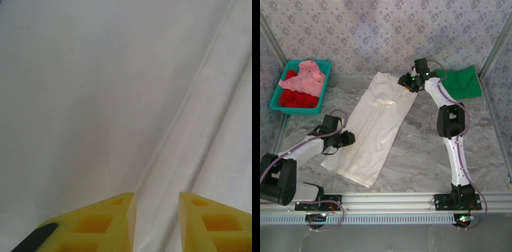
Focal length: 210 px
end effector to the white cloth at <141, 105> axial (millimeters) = 53
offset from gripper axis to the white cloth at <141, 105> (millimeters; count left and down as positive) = +10, -28
